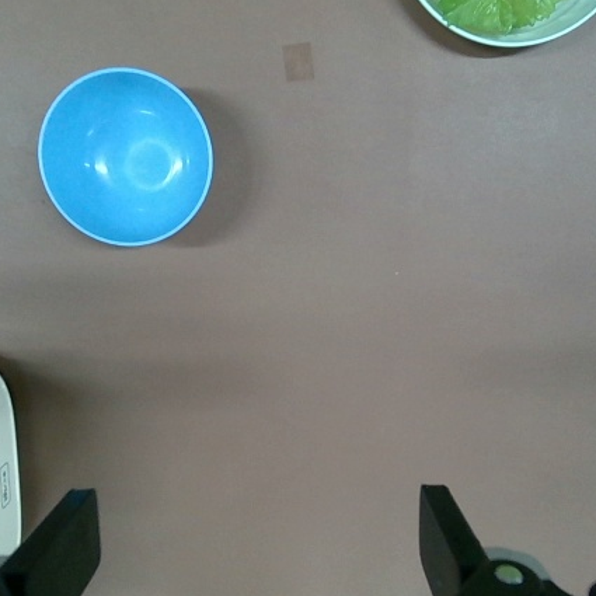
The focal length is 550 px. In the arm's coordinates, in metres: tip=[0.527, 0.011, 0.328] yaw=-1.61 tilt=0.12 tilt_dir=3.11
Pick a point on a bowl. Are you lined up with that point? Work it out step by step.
Bowl: at (125, 139)
Going straight down, the gripper lands at: (284, 285)
Offset right in the picture ≈ -0.132 m
Offset up in the picture ≈ 0.131 m
Picture right, in the arm's axes = (cos(yaw), sin(yaw)) = (cos(-1.61), sin(-1.61)) = (-0.039, -0.999)
Picture up, in the arm's axes = (-sin(yaw), cos(yaw)) = (0.999, -0.039)
Move = offset right × picture right + offset up × picture up = -0.132 × (-0.039, -0.999) + 0.131 × (0.999, -0.039) = (0.136, 0.127) m
New position = tip + move = (0.527, 0.011) + (0.136, 0.127) = (0.663, 0.138) m
Distance to move = √(0.136² + 0.127²) = 0.186 m
Lined up (within 0.02 m)? 0.186 ≥ 0.02, so no
